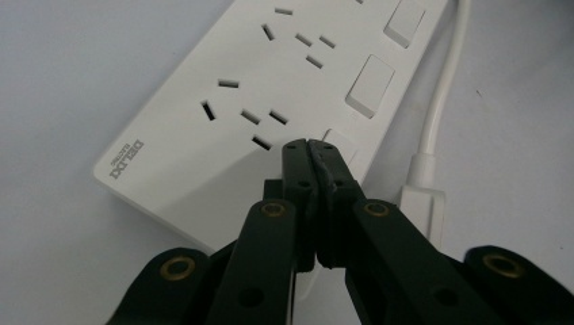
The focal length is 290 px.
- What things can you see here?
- A white power strip, a white cable with a plug, and a black gripper.
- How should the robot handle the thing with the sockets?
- Hold it by its outer edges and keep the metal fingertips out of the slots.
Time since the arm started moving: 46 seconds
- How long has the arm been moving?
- 46 seconds
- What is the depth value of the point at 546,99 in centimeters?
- 19.6 cm
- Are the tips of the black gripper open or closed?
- The gripper's tips are closed together.
